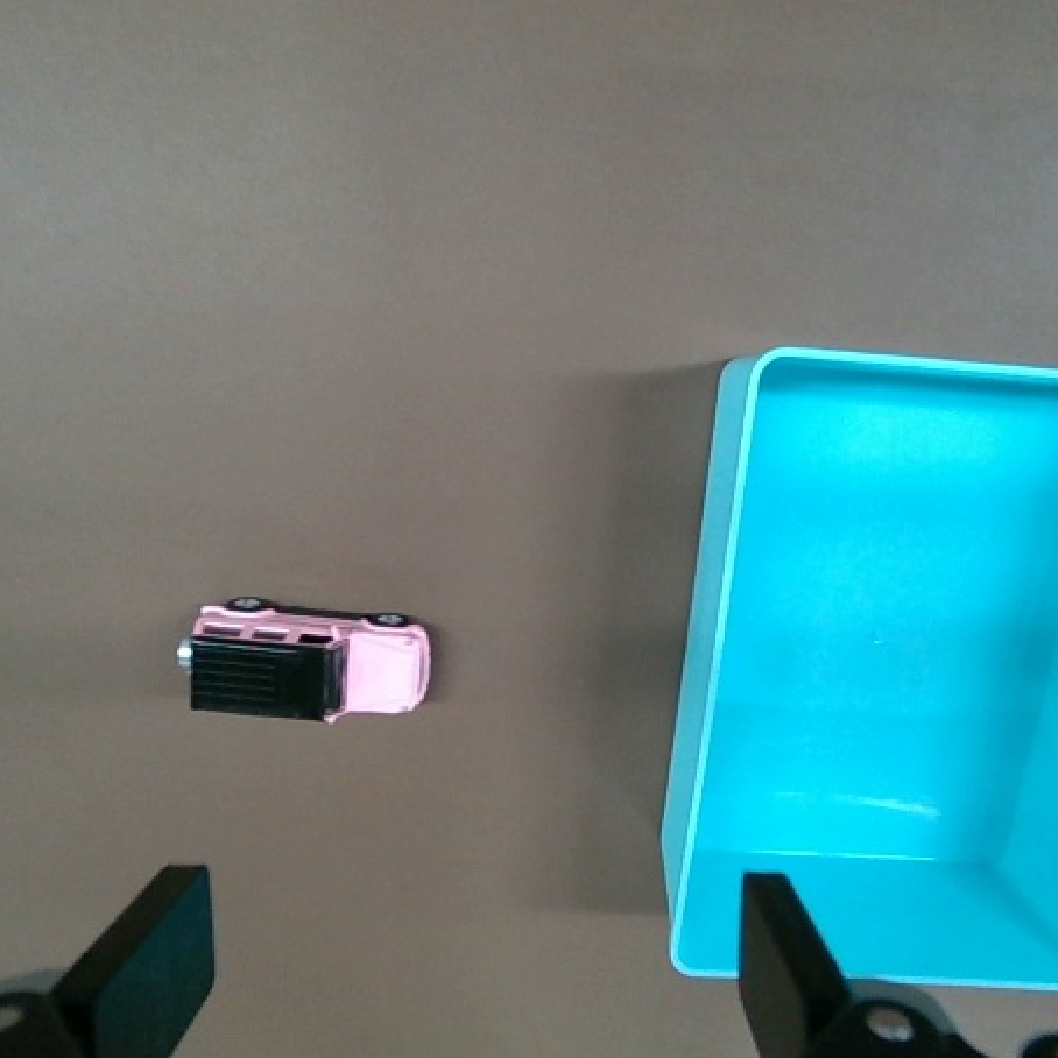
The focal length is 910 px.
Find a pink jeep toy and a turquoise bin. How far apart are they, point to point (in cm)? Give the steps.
Pink jeep toy: at (262, 658), depth ≈ 45.6 cm
Turquoise bin: at (965, 581), depth ≈ 51.9 cm
Gap across the image ≈ 38.8 cm
Depth gap = 51.9 - 45.6 = 6.3 cm
Total distance = √(gap across the image² + depth gap²) = √(38.8² + 6.3²) = 39.3 cm
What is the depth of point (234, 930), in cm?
56.9
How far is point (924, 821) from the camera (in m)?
0.56
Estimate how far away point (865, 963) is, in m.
0.47
